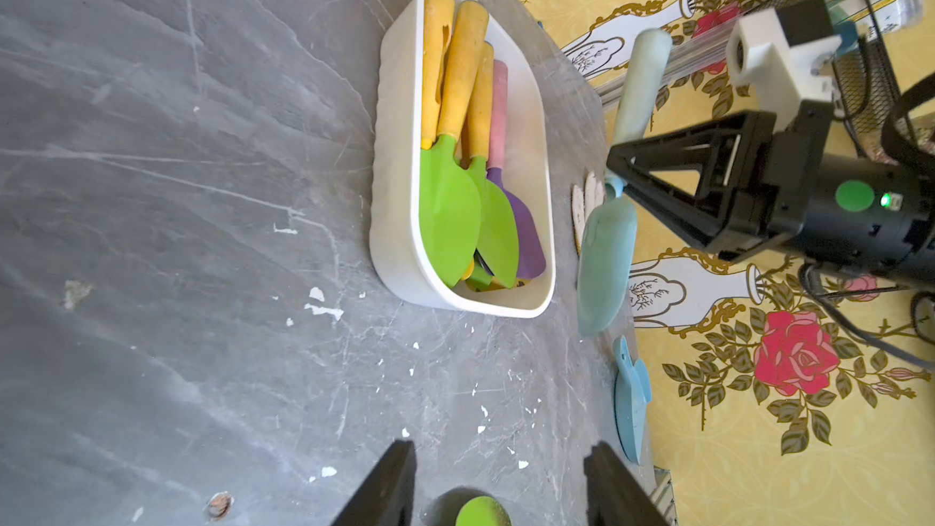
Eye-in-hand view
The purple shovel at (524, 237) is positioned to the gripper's right.
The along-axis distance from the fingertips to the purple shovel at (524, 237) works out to 0.232 m.
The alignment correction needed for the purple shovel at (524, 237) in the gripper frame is 0.029 m to the right and 0.041 m down.
